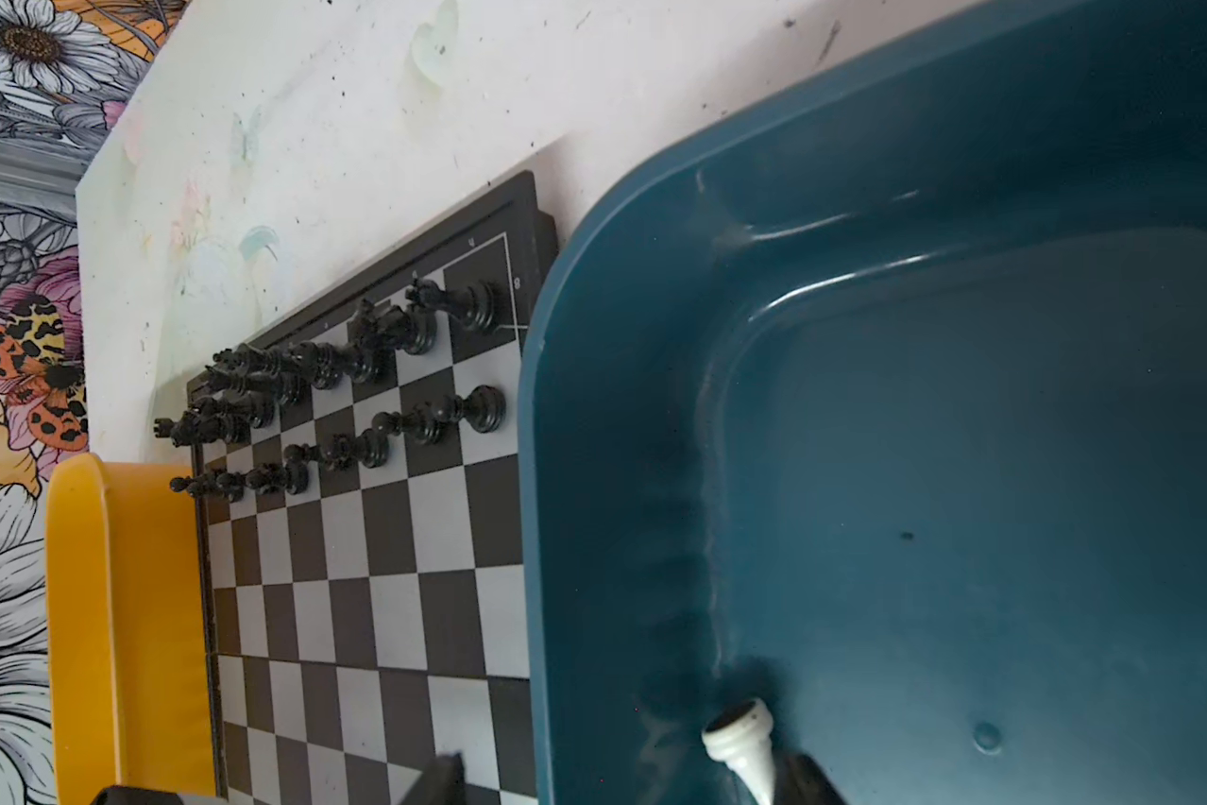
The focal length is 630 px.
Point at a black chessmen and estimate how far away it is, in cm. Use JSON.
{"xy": [468, 302], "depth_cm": 21.8}
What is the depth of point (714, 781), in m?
0.181
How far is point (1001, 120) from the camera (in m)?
0.110
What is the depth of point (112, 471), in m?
0.380
